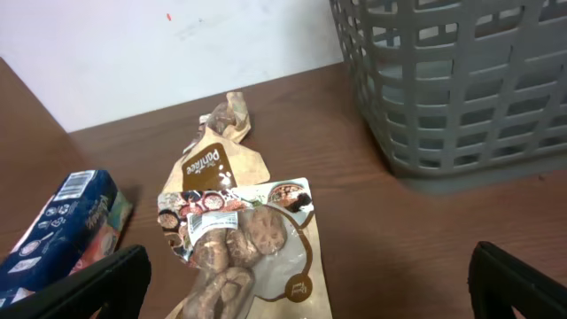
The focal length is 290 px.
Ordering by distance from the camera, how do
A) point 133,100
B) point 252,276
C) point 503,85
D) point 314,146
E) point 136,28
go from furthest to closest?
point 133,100 → point 136,28 → point 314,146 → point 252,276 → point 503,85

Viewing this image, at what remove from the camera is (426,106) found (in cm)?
20.5

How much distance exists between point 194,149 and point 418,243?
291 mm

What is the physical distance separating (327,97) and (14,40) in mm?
621

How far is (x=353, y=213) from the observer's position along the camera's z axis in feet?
0.981

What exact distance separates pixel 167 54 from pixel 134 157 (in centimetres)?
22.4

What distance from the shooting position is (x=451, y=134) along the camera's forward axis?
0.724 feet

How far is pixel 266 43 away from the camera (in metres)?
0.575

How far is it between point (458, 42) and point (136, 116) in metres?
0.661

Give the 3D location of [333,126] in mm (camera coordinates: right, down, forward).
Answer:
(71, -51, 429)

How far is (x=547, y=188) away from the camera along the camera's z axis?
26.3cm

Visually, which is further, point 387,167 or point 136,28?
point 136,28

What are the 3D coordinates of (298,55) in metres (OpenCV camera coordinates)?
(0.026, -0.216, 0.589)

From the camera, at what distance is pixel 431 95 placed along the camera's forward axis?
205 mm

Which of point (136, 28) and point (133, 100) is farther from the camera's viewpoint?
point (133, 100)

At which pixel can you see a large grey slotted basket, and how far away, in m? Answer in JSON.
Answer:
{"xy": [461, 89], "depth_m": 0.188}

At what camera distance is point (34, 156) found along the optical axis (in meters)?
0.620

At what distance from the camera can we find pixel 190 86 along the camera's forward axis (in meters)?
0.626
